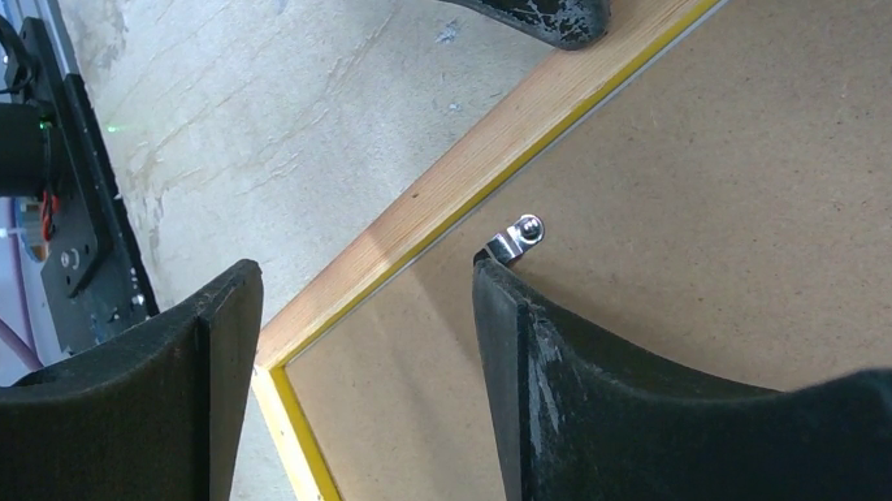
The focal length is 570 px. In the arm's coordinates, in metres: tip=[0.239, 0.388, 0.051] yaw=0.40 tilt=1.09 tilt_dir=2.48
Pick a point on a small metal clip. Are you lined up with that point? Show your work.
Small metal clip: pixel (522, 236)
Spot straight below the gripper: (427, 263)
Error right in the image ≈ 0.031 m
Error up in the image ≈ 0.009 m
Image right, in the arm's axes = (cos(yaw), sin(yaw)) = (cos(0.40), sin(0.40)) = (0.921, 0.389)
Image up, in the arm's axes = (-sin(yaw), cos(yaw)) = (-0.389, 0.921)
Move = error right × image right + error up × image up = 0.031 × (0.921, 0.389) + 0.009 × (-0.389, 0.921) = (0.025, 0.020) m
Target = tip + move = (0.239, 0.388) + (0.025, 0.020) = (0.264, 0.408) m
Distance to move = √(0.025² + 0.020²) = 0.032 m
Lined up (within 0.02 m)? 0.032 ≥ 0.02, so no
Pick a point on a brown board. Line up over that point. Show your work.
Brown board: pixel (721, 197)
Spot straight below the gripper: (427, 263)
Error right in the image ≈ 0.076 m
Error up in the image ≈ 0.018 m
Image right, in the arm's axes = (cos(yaw), sin(yaw)) = (cos(0.40), sin(0.40)) = (0.921, 0.389)
Image up, in the arm's axes = (-sin(yaw), cos(yaw)) = (-0.389, 0.921)
Move = error right × image right + error up × image up = 0.076 × (0.921, 0.389) + 0.018 × (-0.389, 0.921) = (0.063, 0.046) m
Target = tip + move = (0.239, 0.388) + (0.063, 0.046) = (0.302, 0.434) m
Distance to move = √(0.063² + 0.046²) = 0.078 m
Lined up before the move (within 0.02 m)? 0.078 ≥ 0.02, so no
